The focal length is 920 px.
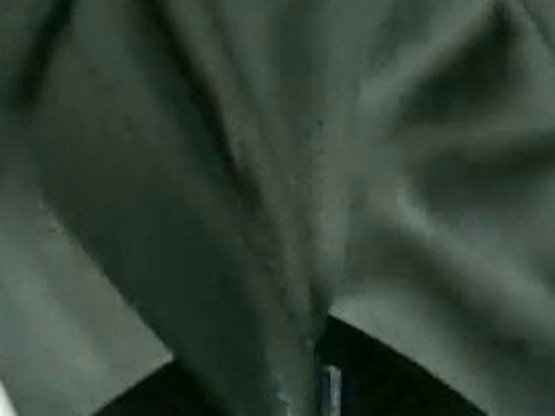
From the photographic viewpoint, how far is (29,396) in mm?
163

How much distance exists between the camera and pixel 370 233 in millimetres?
142

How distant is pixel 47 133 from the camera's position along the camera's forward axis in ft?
0.456

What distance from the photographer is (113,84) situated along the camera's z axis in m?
0.136

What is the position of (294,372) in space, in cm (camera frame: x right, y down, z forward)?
(0.2, 2.3, 12.9)

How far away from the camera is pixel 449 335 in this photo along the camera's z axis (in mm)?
147

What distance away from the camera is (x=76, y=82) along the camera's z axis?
136mm

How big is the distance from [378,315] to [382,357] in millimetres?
26

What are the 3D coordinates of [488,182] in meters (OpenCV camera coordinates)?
(0.032, -0.004, 0.137)

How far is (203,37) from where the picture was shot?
134 millimetres

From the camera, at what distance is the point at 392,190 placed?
140 mm

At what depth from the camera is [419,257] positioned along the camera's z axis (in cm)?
14.2

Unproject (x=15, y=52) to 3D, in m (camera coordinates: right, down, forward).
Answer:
(-0.037, -0.022, 0.136)
